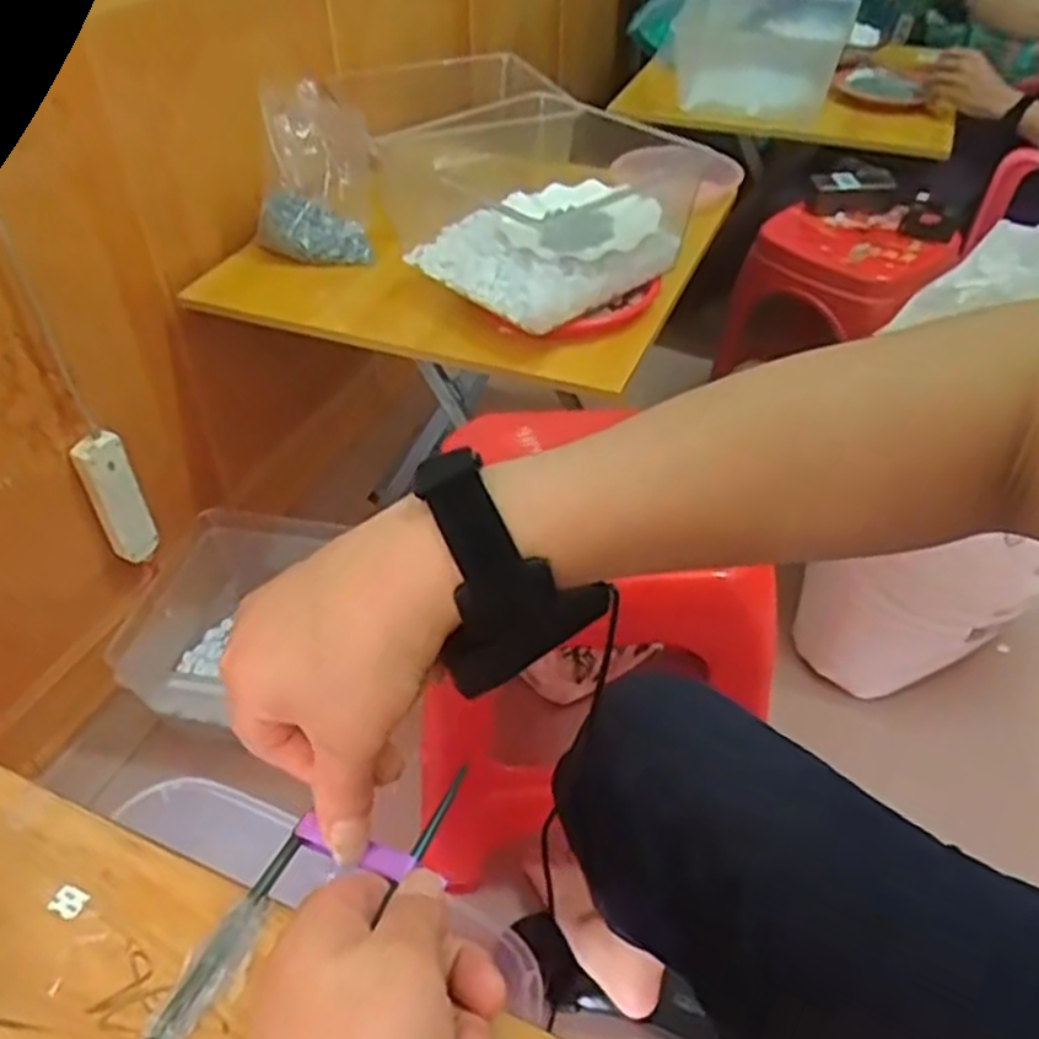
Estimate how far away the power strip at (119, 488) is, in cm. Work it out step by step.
Edge pixels: (87, 435), (145, 561)
Physical size ≈ 18.0 cm
Size in the image = √((145 - 87)² + (561 - 435)²) = 139 px
Focal length ≈ 890 px
Distance = focal length · physical size / size in the image = 890 · 18.0 / 139 = 115.3 cm
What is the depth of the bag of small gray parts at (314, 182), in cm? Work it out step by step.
Edge pixels: (313, 80), (311, 263)
Physical size ≈ 23.9 cm
Size in the image = √((313 - 311)² + (263 - 80)²) = 183 px
Distance = focal length · physical size / size in the image = 890 · 23.9 / 183 = 116.2 cm
